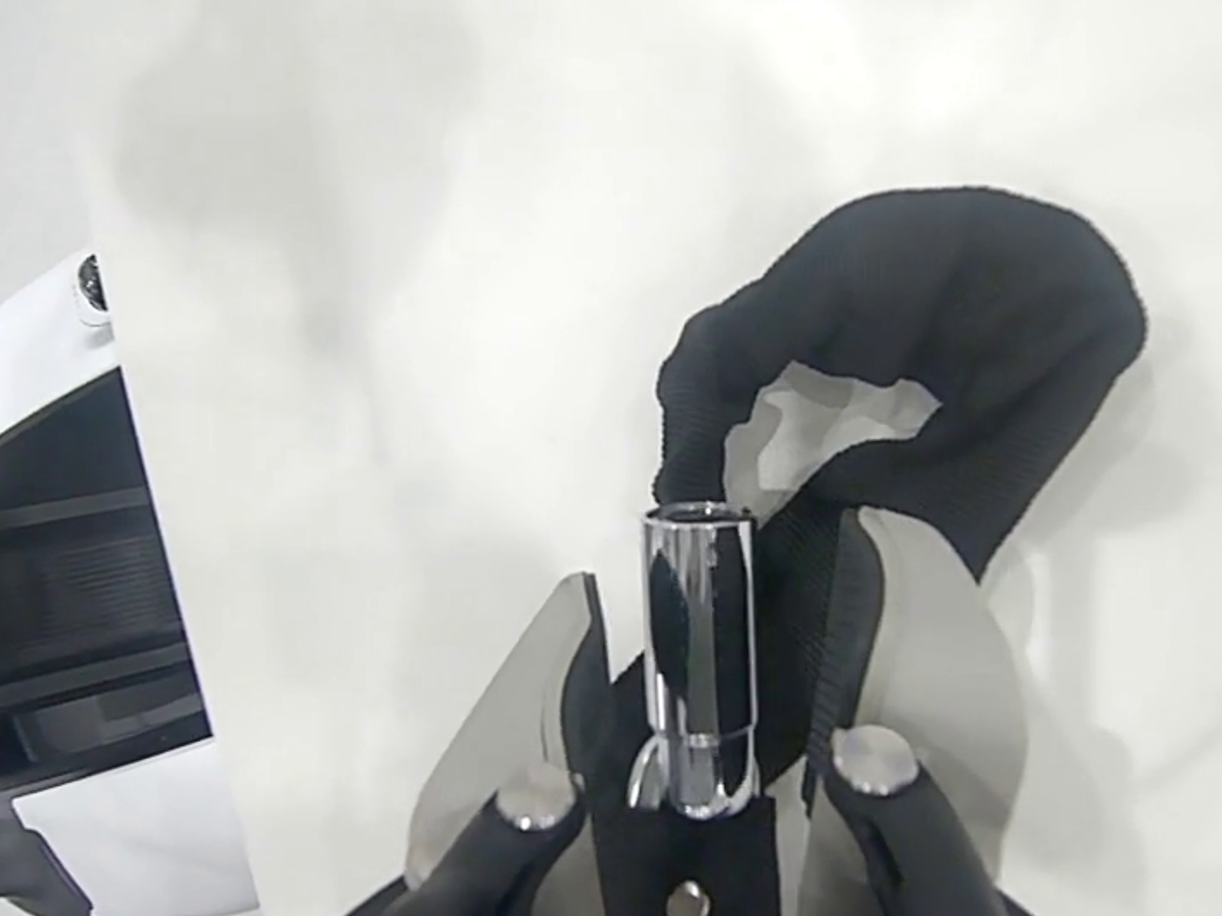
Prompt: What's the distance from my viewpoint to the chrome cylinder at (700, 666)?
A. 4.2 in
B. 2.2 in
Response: A

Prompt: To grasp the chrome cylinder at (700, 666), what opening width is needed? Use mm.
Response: 13 mm

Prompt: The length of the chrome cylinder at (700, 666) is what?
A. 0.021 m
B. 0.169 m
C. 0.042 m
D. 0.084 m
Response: C

